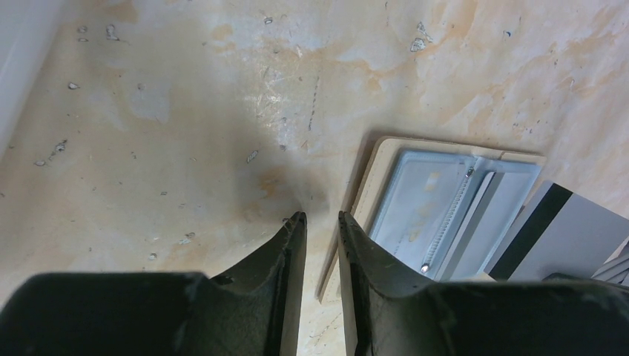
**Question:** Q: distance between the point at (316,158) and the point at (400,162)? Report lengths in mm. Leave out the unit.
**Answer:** 43

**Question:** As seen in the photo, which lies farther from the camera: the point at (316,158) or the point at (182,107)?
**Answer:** point at (316,158)

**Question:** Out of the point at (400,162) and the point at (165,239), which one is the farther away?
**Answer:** point at (400,162)

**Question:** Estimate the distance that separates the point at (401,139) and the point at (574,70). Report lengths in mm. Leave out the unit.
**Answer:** 141

